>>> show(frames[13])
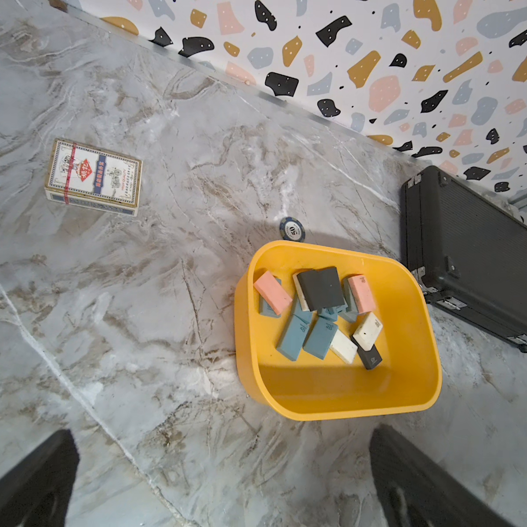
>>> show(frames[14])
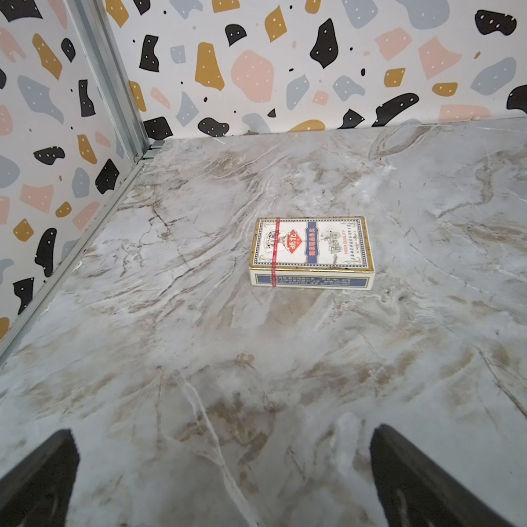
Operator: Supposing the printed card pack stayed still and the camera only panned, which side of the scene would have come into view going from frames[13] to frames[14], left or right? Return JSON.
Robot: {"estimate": "left"}
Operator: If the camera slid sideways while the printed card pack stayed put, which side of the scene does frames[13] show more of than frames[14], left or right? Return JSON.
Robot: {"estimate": "right"}
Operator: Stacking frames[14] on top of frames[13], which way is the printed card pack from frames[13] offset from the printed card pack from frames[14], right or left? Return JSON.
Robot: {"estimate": "left"}
